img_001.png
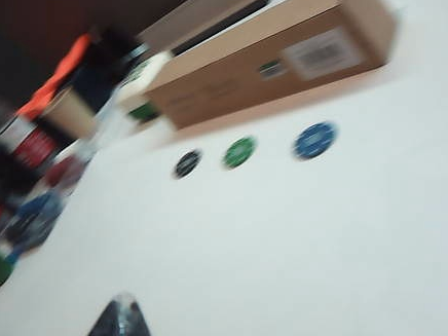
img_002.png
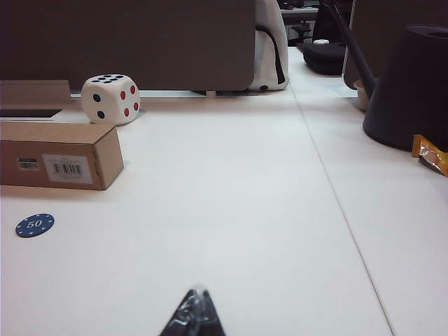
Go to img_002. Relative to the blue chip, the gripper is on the right.
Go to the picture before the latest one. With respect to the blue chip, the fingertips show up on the left side of the frame.
